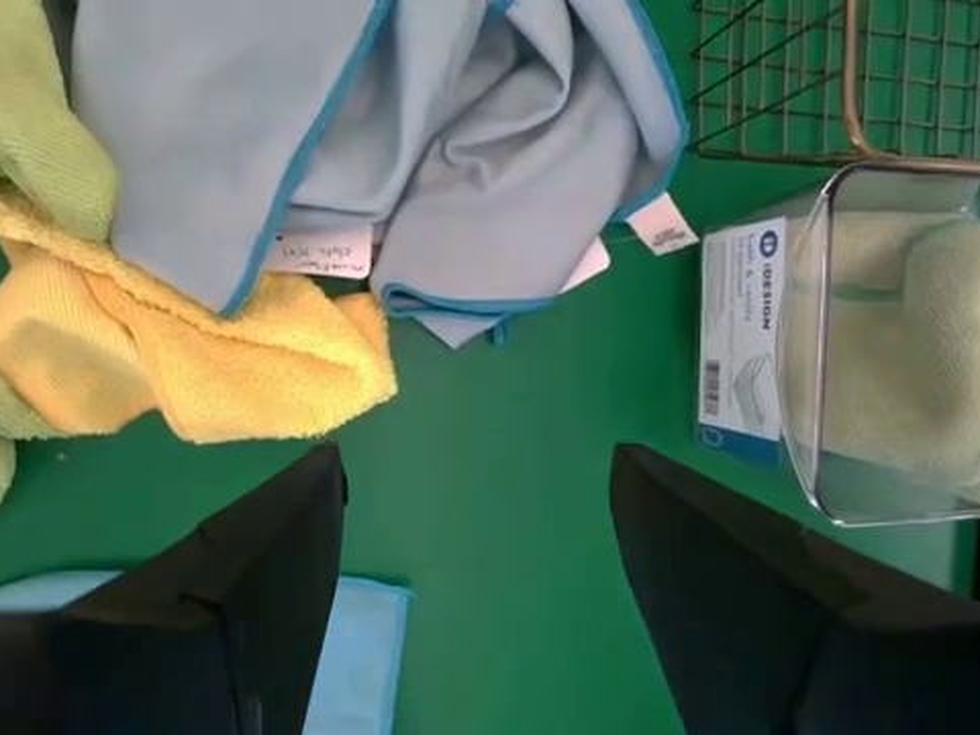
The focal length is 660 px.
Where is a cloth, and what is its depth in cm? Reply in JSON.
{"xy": [950, 344], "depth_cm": 30.8}
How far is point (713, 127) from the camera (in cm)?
37.2
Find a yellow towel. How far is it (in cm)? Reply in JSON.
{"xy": [107, 348], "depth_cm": 26.4}
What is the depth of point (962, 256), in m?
0.31
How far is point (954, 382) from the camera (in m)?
0.30
